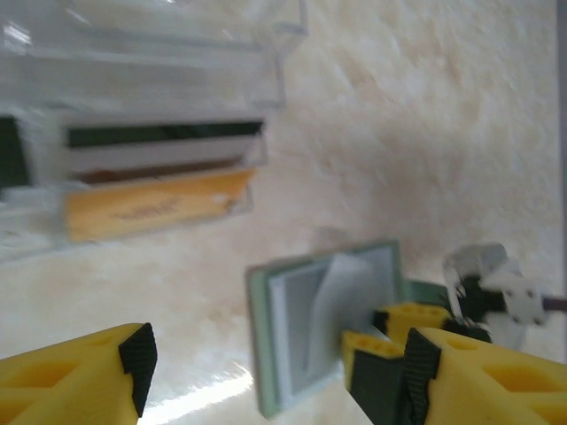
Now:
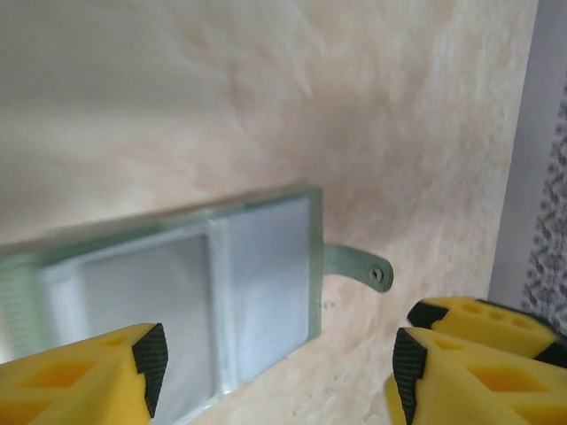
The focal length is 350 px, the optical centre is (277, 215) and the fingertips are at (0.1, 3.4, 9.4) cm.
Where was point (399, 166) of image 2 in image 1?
[451, 226]
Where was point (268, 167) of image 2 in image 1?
[365, 229]
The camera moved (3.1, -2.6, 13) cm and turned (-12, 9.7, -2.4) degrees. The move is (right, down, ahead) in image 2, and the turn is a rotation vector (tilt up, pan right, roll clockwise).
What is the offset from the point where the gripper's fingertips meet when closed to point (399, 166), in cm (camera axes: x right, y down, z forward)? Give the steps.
Match in image 1: (451, 226)
Lens distortion: small, but the shift is too small to rely on once the turn is undone
Depth by eye ≈ 28.2 cm
Right of the camera = (x - centre x) * depth / focal length = (399 - 277) * 28.2 / 350 = 9.8 cm
Down from the camera = (y - centre y) * depth / focal length = (166 - 215) * 28.2 / 350 = -3.9 cm
From the fingertips = (right, down, depth) - fingertips = (9.8, -3.9, 28.2) - (0.1, 3.4, 9.4) = (9.7, -7.3, 18.8) cm
Between the fingers? no
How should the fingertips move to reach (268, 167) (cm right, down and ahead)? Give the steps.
Match in image 1: (365, 229)
Lens distortion: small
With the camera's turn undone = (365, 229) rotated by (12, -9.7, 2.4) degrees = (305, 158)
Shift in x = 305 - 268 = 37 px
Pixels from centre = 305 - 277 = 28 px
Depth = (focal length * move right - pixels from centre * move ahead) / shift = (350 * 3.1 - 28 * 13) / 37 = (1085 - 364) / 37 = 721 / 37 = 19.5 cm
Right of the camera = (x - centre x) * depth / focal length = (268 - 277) * 19.5 / 350 = -0.5 cm
Down from the camera = (y - centre y) * depth / focal length = (167 - 215) * 19.5 / 350 = -2.7 cm
From the fingertips = (right, down, depth) - fingertips = (-0.5, -2.7, 19.5) - (0.1, 3.4, 9.4) = (-0.6, -6.1, 10.1) cm
Between the fingers? no
